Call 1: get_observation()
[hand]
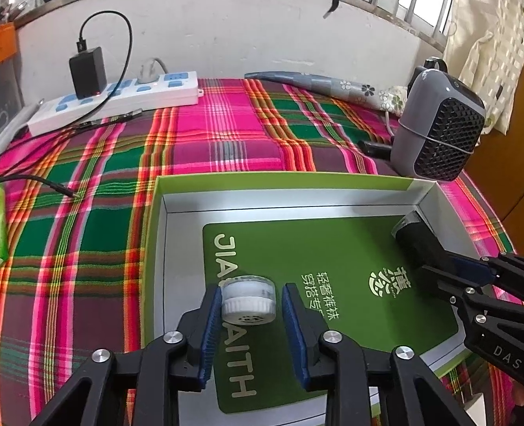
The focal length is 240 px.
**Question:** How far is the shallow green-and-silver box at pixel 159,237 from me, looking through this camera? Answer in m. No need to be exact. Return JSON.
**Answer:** {"answer_m": 0.13}

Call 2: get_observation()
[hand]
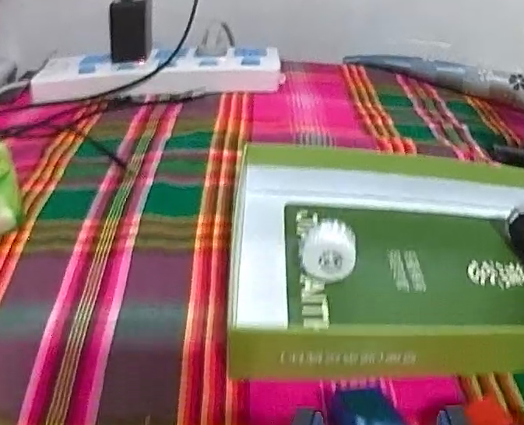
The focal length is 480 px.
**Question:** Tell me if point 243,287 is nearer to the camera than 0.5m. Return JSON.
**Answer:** {"answer": true}

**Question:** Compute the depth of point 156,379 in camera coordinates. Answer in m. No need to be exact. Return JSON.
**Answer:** {"answer_m": 0.20}

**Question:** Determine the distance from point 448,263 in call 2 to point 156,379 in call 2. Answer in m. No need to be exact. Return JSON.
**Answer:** {"answer_m": 0.18}

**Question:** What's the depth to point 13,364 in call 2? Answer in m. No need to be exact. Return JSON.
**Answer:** {"answer_m": 0.20}

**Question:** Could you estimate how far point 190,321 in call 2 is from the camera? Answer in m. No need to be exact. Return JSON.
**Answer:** {"answer_m": 0.23}

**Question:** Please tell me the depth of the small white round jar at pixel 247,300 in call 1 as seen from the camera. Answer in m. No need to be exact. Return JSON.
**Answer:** {"answer_m": 0.11}

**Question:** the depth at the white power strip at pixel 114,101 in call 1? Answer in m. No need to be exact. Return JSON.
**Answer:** {"answer_m": 0.24}

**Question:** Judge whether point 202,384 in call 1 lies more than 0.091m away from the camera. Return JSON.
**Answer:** {"answer": false}

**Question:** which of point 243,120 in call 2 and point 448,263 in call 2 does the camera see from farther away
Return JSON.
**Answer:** {"answer": "point 243,120 in call 2"}

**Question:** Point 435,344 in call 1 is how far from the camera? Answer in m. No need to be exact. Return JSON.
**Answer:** {"answer_m": 0.12}

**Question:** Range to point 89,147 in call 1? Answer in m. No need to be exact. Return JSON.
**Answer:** {"answer_m": 0.21}

